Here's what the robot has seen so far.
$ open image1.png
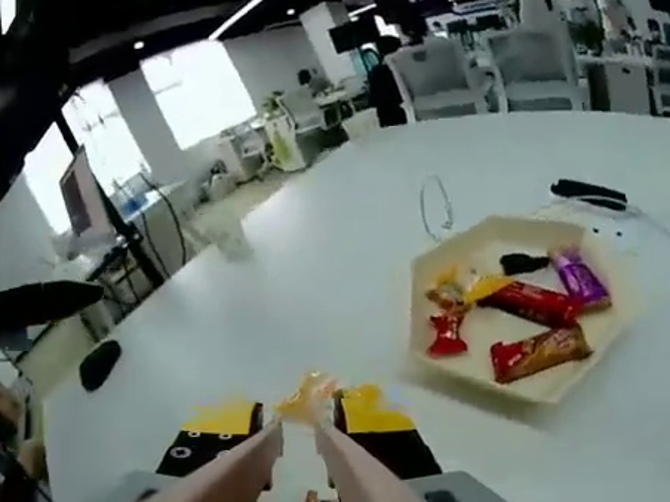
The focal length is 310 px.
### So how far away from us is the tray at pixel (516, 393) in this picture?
Roughly 16.2 cm.

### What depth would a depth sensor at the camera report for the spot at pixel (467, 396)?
Roughly 19.8 cm.

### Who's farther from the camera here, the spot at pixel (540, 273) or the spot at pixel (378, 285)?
The spot at pixel (378, 285).

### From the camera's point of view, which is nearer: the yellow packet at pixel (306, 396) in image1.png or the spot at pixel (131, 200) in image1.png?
The yellow packet at pixel (306, 396) in image1.png.

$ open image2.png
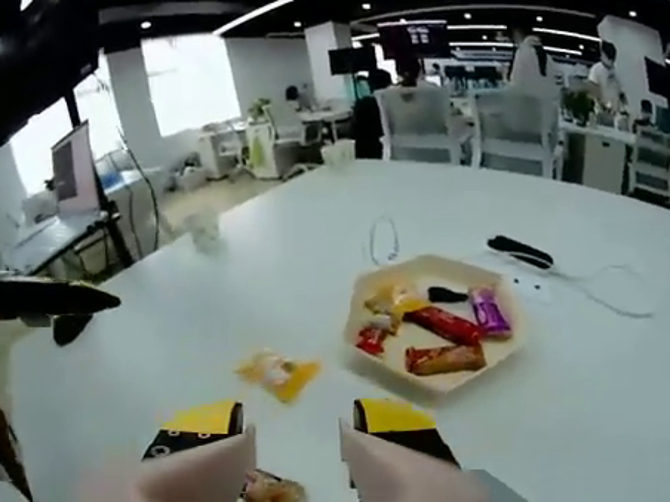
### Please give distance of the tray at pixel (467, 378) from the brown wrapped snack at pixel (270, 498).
Roughly 18.7 cm.

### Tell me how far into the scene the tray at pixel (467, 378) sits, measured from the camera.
Roughly 24.0 cm.

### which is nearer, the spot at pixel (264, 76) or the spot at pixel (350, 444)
The spot at pixel (350, 444).

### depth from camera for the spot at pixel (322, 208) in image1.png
Roughly 58.2 cm.

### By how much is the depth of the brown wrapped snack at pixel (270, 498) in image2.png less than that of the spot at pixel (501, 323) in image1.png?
5.8 cm.

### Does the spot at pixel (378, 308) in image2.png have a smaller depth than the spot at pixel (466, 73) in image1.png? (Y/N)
Y.

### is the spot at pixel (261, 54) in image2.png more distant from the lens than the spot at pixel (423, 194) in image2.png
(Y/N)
Y.

